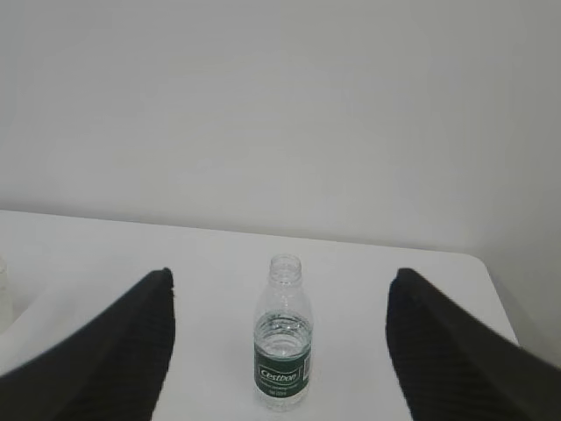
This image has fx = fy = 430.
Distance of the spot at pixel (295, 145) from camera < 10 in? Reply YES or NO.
NO.
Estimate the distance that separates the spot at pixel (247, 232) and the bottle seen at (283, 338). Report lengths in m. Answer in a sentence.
The actual distance between the spot at pixel (247, 232) and the bottle seen at (283, 338) is close to 0.364 m.
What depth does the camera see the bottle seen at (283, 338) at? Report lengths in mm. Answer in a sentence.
The bottle seen at (283, 338) sits 415 mm from the camera.
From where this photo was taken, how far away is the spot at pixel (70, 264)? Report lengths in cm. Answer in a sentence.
In this image, the depth of the spot at pixel (70, 264) is roughly 67.1 cm.
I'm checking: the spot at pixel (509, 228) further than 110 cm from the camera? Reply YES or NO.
NO.
